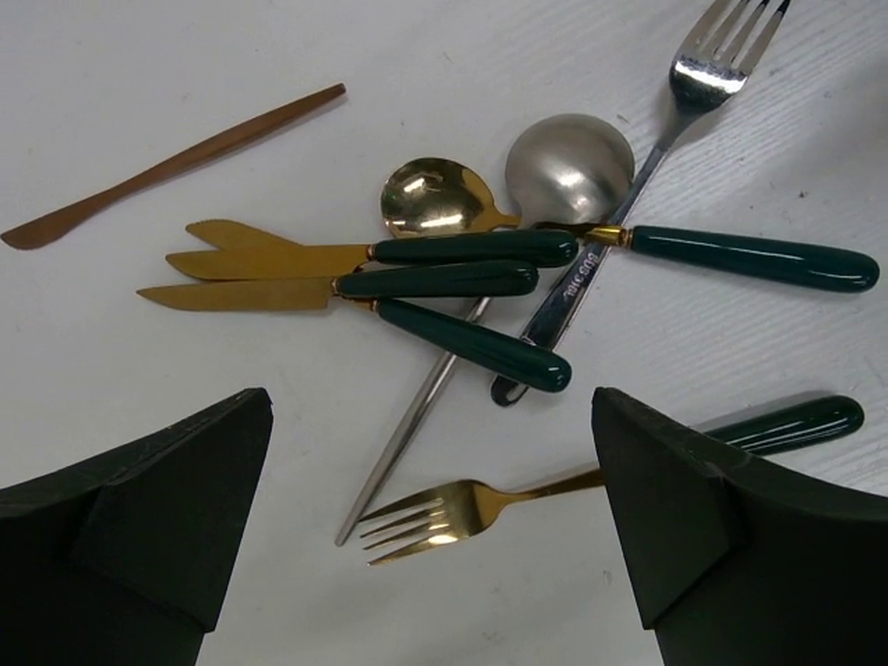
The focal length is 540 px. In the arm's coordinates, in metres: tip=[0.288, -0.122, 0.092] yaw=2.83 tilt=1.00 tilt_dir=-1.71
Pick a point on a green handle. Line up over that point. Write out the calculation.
Green handle: pixel (534, 366)
Spot straight below the gripper: (482, 394)
Error right in the picture: about 0.025 m
Error up in the picture: about 0.011 m
Picture right, in the arm's axes = (cos(yaw), sin(yaw)) = (cos(2.83), sin(2.83)) = (-0.952, 0.307)
Picture up, in the arm's axes = (-sin(yaw), cos(yaw)) = (-0.307, -0.952)
Move = error right * picture right + error up * picture up = 0.025 * (-0.952, 0.307) + 0.011 * (-0.307, -0.952) = (-0.027, -0.003) m
Target = tip + move = (0.288, -0.122) + (-0.027, -0.003) = (0.261, -0.125) m
Distance to move = sqrt((-0.027)^2 + (-0.003)^2) = 0.027 m
Lined up to begin with (within 0.02 m)? 0.027 >= 0.02, so no
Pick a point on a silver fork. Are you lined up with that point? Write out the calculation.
Silver fork: pixel (713, 65)
Spot straight below the gripper: (482, 394)
Error right in the picture: about 0.091 m
Error up in the picture: about 0.119 m
Picture right, in the arm's axes = (cos(yaw), sin(yaw)) = (cos(2.83), sin(2.83)) = (-0.952, 0.307)
Picture up, in the arm's axes = (-sin(yaw), cos(yaw)) = (-0.307, -0.952)
Move = error right * picture right + error up * picture up = 0.091 * (-0.952, 0.307) + 0.119 * (-0.307, -0.952) = (-0.123, -0.085) m
Target = tip + move = (0.288, -0.122) + (-0.123, -0.085) = (0.165, -0.207) m
Distance to move = sqrt((-0.123)^2 + (-0.085)^2) = 0.150 m
Lined up (within 0.02 m)? 0.150 >= 0.02, so no
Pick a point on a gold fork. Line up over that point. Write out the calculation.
Gold fork: pixel (458, 509)
Spot straight below the gripper: (482, 394)
Error right in the picture: about -0.010 m
Error up in the picture: about -0.047 m
Picture right, in the arm's axes = (cos(yaw), sin(yaw)) = (cos(2.83), sin(2.83)) = (-0.952, 0.307)
Picture up, in the arm's axes = (-sin(yaw), cos(yaw)) = (-0.307, -0.952)
Move = error right * picture right + error up * picture up = -0.010 * (-0.952, 0.307) + (-0.047) * (-0.307, -0.952) = (0.024, 0.042) m
Target = tip + move = (0.288, -0.122) + (0.024, 0.042) = (0.312, -0.080) m
Distance to move = sqrt(0.024^2 + 0.042^2) = 0.048 m
Lined up to begin with (within 0.02 m)? 0.048 >= 0.02, so no
